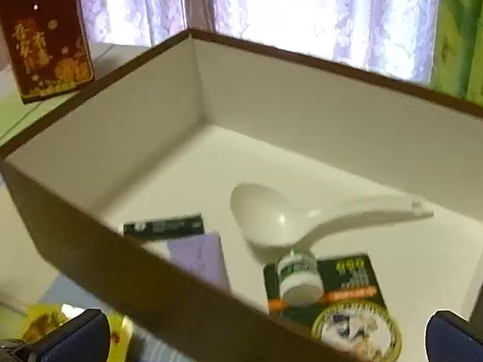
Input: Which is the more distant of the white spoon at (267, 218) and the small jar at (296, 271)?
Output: The white spoon is further away.
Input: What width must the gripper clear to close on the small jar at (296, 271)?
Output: About 3.0 cm across.
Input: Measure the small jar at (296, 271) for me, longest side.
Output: Around 4.3 cm, longest side.
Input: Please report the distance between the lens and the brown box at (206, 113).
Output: I'd estimate 54.7 cm.
